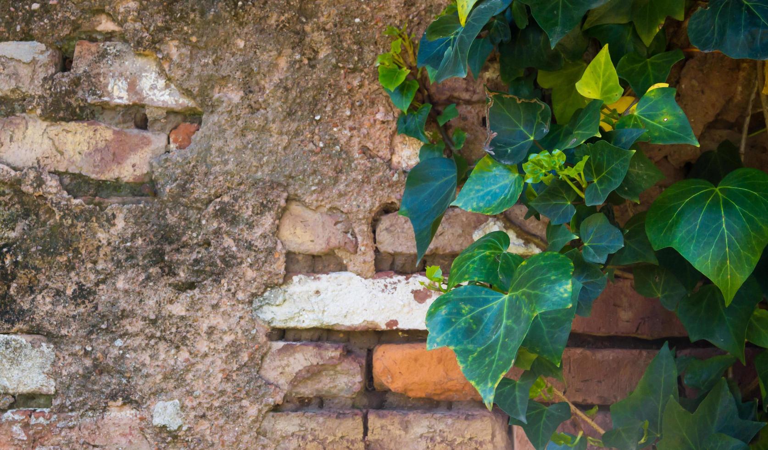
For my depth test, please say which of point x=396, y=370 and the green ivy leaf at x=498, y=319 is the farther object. Point x=396, y=370, by depth.
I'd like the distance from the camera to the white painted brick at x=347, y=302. 1.029m.
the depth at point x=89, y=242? Approximately 1.044m.
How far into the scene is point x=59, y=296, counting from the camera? 1.041m, roughly.
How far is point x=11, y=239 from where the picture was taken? Roughly 1.052m from the viewpoint.
